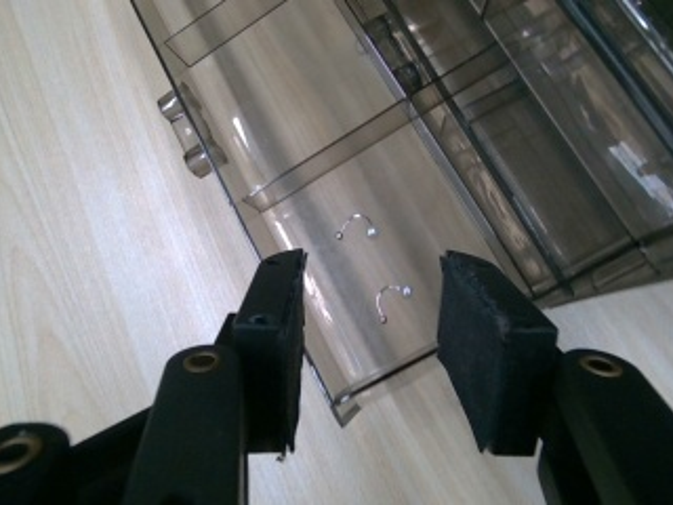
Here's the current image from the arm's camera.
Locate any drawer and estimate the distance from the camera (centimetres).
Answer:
324,158, 20 cm
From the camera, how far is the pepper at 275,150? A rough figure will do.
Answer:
can't see any pepper
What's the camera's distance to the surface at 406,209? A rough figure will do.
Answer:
19 cm
